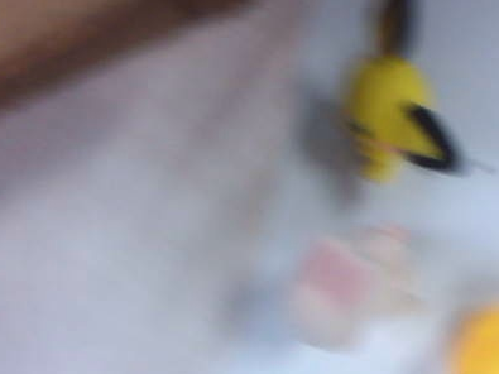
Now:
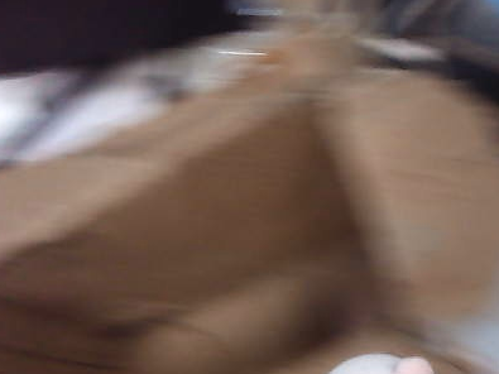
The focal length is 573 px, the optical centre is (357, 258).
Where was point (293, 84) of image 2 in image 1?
out of view
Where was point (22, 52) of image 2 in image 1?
out of view
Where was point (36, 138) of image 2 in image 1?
out of view
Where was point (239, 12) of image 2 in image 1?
out of view
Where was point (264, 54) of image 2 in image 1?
out of view
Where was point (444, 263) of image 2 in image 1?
out of view
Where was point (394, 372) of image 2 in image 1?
moved
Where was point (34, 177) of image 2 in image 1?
out of view
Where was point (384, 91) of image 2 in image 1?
out of view
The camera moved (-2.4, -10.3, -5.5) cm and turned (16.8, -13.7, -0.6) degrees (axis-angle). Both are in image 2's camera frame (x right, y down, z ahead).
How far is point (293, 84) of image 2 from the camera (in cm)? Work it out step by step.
In image 1: out of view, so can't triangulate
Estimated depth ≈ 24.4 cm
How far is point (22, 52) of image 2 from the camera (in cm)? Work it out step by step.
In image 1: out of view, so can't triangulate
Estimated depth ≈ 50.3 cm
